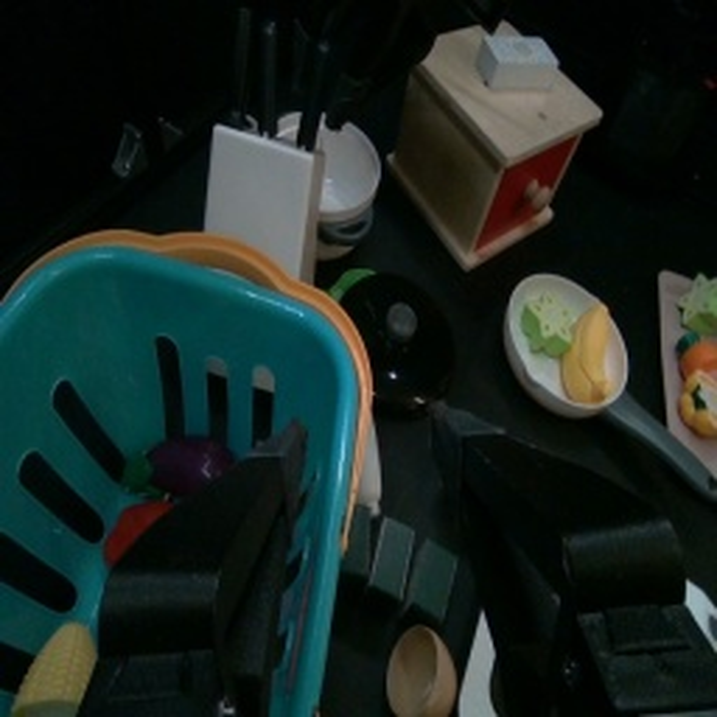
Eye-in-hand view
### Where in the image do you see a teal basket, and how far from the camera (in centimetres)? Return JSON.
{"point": [169, 421], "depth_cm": 28.3}

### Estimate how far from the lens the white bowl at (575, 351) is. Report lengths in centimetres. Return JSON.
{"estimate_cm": 38.7}

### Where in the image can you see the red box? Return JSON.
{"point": [508, 141]}

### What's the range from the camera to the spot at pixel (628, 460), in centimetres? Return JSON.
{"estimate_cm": 37.7}

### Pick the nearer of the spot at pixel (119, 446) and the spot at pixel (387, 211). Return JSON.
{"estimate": "spot at pixel (119, 446)"}

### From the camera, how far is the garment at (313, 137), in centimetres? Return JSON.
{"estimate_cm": null}

